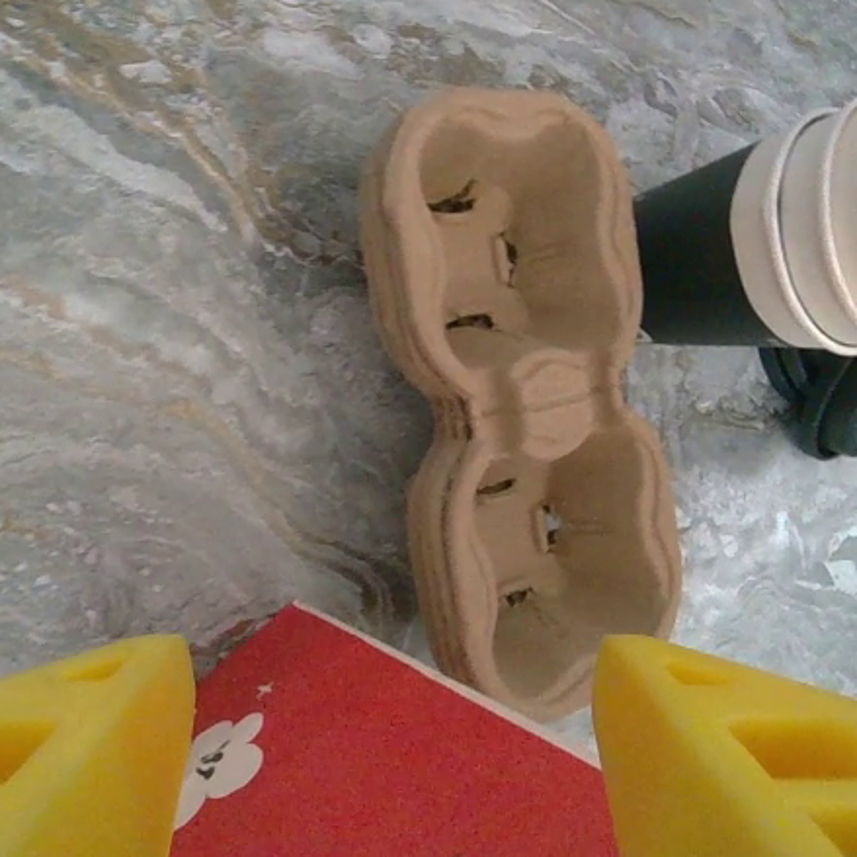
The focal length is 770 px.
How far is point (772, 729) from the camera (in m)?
0.069
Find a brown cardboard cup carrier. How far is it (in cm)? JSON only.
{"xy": [496, 221], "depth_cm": 30.2}
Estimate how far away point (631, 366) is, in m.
0.370
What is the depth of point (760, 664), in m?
0.413
